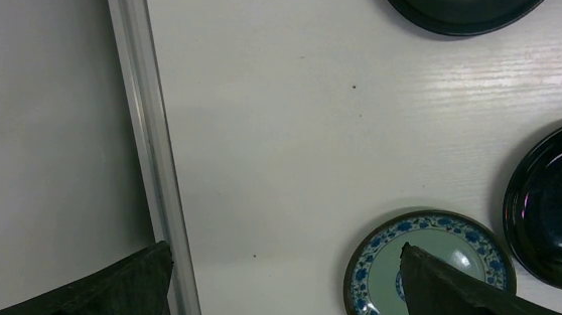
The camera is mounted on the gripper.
* **the teal plate at x=387, y=277 distance from viewpoint:** 0.364 metres
* **required lateral move for the teal plate at x=387, y=277:** right
* **the metal rail at x=158, y=184 lateral side:** left
* **fingertips to the metal rail at x=158, y=184 along approach axis:** 0.198 metres
